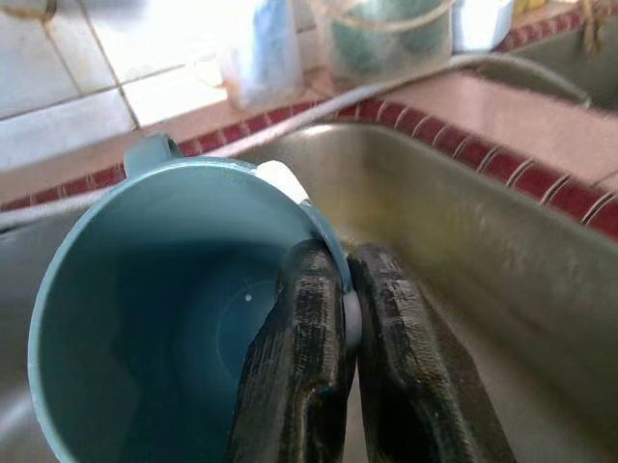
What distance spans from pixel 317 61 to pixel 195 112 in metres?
0.111

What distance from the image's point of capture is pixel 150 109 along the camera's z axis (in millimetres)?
320

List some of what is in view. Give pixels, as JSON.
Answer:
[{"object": "teal mug", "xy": [145, 289]}]

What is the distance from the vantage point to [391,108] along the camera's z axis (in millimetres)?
273

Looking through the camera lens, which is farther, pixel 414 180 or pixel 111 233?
pixel 414 180

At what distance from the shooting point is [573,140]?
200mm

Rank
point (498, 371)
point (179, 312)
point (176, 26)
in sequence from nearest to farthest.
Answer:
point (179, 312)
point (498, 371)
point (176, 26)

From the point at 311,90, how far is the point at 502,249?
7.13 inches

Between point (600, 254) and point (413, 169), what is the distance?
125mm

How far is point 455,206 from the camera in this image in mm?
243

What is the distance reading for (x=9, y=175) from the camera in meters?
0.288

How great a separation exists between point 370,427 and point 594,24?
46.3cm

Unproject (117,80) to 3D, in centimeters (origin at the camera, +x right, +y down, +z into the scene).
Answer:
(-15.1, -11.6, 30.0)

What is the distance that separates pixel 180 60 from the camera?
0.313m

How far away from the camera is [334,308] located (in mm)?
60

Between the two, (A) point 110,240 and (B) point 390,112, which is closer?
(A) point 110,240

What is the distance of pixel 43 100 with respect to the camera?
0.937 feet

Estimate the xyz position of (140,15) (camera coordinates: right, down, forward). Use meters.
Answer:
(-0.128, -0.159, 0.287)
